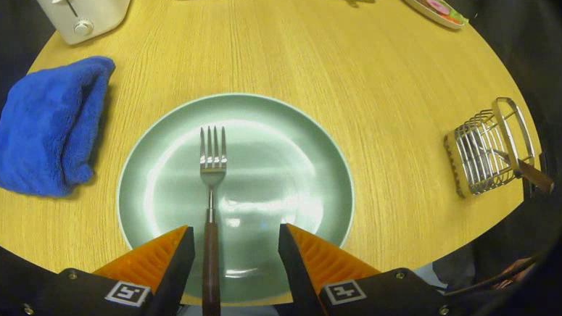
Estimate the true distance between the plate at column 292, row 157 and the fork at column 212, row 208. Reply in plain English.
roughly 0.087 m
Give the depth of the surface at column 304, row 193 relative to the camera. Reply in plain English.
That's 0.203 m.
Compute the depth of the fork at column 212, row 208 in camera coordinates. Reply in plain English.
Somewhere near 0.186 m.
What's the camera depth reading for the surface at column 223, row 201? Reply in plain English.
Depth: 0.194 m.
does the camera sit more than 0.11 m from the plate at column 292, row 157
yep
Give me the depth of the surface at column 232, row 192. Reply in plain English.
0.198 m.
